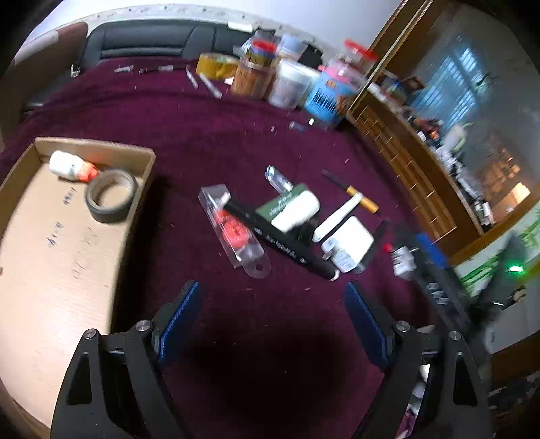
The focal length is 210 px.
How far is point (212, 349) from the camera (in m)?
0.137
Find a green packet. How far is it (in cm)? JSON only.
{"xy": [269, 211], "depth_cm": 21.5}
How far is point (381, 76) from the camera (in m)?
0.898
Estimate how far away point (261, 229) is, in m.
0.187
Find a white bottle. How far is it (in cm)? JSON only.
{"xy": [304, 206], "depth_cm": 21.0}
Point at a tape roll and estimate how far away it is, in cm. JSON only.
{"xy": [109, 177], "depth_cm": 15.9}
